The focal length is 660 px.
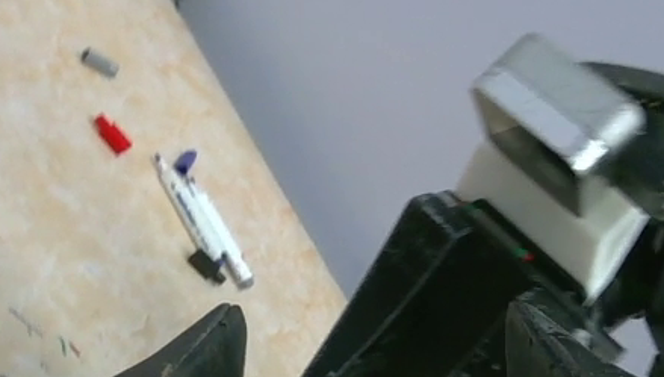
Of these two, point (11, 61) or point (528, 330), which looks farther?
point (11, 61)

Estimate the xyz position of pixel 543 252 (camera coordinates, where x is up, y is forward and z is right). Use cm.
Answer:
(-2.0, 20.3, 6.7)

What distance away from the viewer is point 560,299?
190mm

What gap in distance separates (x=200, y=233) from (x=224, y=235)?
0.086ft

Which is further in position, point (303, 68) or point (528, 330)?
point (303, 68)

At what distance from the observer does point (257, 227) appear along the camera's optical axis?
2.129 feet

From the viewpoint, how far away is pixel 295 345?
1.918 feet

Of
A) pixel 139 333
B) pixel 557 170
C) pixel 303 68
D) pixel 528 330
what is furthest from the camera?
pixel 303 68

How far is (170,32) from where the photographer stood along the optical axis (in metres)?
0.734

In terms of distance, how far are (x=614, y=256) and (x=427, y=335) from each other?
0.223ft

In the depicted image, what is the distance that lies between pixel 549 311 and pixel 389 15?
61.8 centimetres

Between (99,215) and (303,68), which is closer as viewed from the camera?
(99,215)

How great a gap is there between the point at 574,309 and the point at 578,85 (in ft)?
0.215

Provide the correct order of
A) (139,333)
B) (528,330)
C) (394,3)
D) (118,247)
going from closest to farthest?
(528,330) < (139,333) < (118,247) < (394,3)

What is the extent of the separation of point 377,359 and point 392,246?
4.1 centimetres

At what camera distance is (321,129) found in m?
0.798

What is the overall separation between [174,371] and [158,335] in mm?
380

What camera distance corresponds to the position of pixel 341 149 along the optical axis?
789 mm

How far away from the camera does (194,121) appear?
2.182ft

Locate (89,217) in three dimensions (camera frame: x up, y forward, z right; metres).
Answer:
(-0.021, 0.478, -0.172)

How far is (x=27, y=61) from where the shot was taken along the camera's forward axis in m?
0.522

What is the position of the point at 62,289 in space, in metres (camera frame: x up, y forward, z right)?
(-0.065, 0.421, -0.170)

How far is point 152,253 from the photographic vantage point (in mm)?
504
